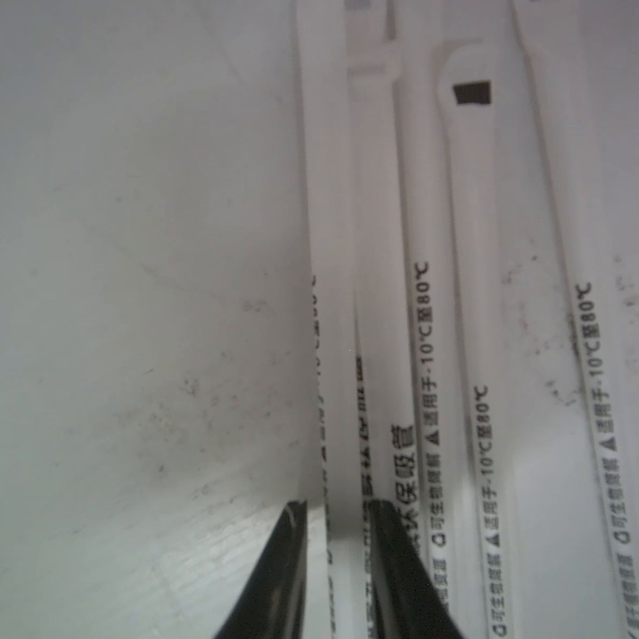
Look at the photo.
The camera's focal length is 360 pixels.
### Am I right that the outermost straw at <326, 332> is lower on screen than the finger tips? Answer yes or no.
No.

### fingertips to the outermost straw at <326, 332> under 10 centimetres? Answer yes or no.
Yes.

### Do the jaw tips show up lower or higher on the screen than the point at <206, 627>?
Higher.

